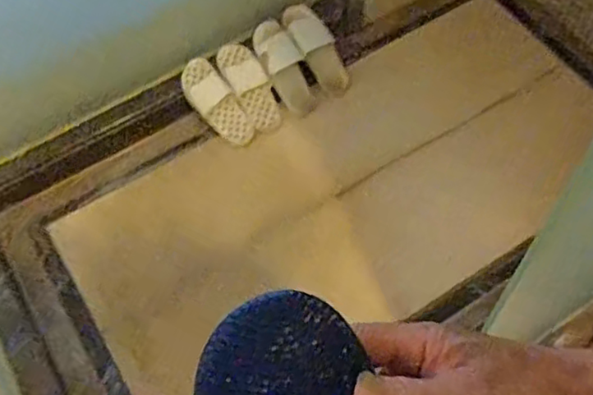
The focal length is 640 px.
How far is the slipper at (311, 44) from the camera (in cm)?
176.2
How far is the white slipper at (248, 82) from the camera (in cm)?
173.0
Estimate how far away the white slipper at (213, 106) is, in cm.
171.2
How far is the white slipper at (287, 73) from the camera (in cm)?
173.3
